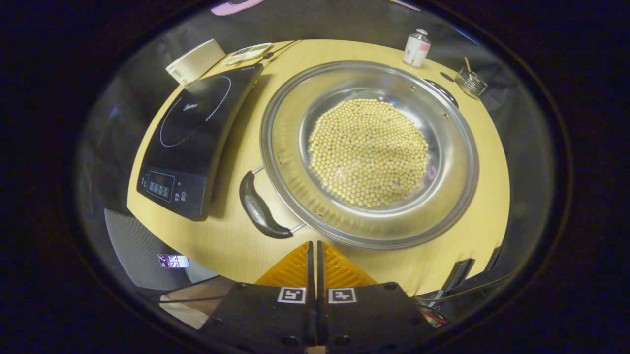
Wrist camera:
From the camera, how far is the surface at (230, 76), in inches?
8.8 inches
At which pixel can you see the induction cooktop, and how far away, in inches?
(197, 132), 7.6 inches
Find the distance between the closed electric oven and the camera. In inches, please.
No closed electric oven in view
